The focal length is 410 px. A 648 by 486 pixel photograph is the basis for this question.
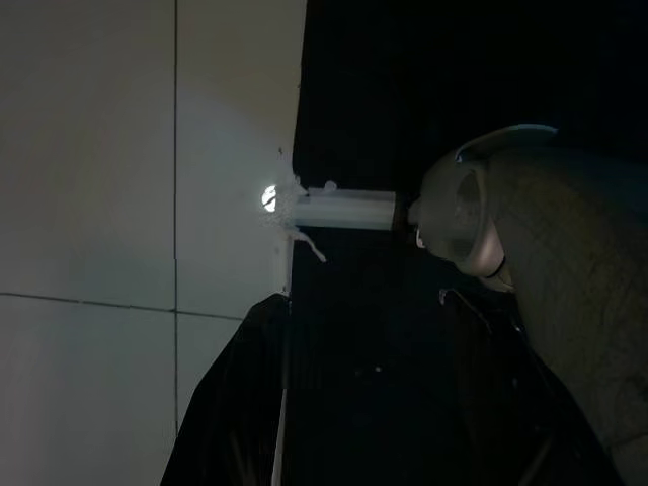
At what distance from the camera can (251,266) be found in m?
0.686

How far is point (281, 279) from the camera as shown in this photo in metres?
0.688

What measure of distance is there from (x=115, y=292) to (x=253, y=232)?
26.8 centimetres

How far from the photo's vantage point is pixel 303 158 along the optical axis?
2.026 ft

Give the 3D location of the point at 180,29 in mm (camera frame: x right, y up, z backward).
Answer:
(-215, 307, -588)

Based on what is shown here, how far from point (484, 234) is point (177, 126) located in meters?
0.530

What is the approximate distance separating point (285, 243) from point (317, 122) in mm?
196

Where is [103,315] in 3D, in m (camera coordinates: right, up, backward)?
(-0.397, -0.127, -0.718)

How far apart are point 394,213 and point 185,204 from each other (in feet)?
1.091

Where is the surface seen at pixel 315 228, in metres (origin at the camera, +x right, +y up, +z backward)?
(-0.022, 0.023, -0.644)

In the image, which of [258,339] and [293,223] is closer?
[258,339]

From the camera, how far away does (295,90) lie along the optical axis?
59.8 centimetres

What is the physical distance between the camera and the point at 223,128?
621 mm

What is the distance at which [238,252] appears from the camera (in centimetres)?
68.0

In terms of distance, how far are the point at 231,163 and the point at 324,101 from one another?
0.171 m

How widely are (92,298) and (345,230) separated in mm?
454

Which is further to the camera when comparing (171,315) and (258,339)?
(171,315)

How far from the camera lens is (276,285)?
27.16 inches

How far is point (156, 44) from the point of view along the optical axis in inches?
23.50

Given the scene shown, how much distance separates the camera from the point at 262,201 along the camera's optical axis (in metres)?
0.650
